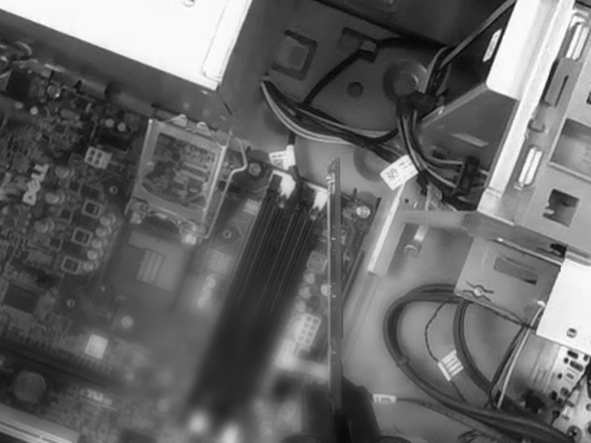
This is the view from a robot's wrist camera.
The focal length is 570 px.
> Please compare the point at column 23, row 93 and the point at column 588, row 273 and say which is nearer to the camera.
point at column 588, row 273
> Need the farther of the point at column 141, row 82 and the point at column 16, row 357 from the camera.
point at column 16, row 357
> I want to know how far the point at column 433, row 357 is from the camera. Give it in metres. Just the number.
0.359
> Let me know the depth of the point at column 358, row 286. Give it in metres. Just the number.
0.366
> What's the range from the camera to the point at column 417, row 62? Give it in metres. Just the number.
0.364
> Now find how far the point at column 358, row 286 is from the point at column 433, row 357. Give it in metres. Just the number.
0.065
